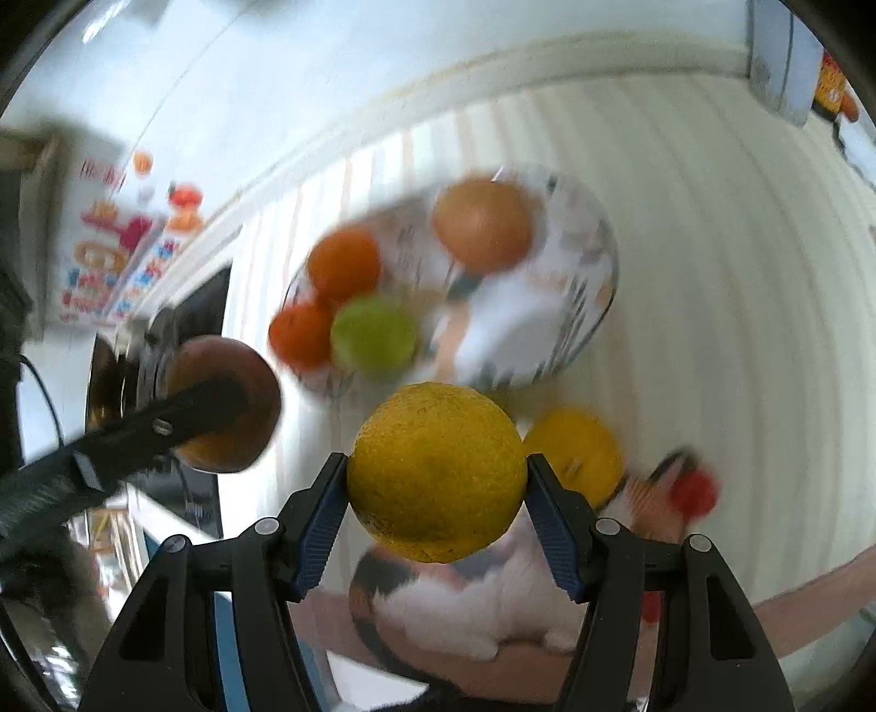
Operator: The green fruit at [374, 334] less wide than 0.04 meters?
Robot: Nope.
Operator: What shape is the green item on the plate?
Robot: The green item is round, like a ball.
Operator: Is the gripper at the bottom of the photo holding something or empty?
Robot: It is holding a round yellow fruit between its two fingers.
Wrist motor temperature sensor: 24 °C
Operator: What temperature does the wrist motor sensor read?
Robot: 24 °C
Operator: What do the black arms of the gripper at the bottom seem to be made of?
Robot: They seem to be made of hard black plastic or metal.
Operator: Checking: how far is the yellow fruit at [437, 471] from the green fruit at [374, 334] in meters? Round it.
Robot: I'd say 0.13 meters.
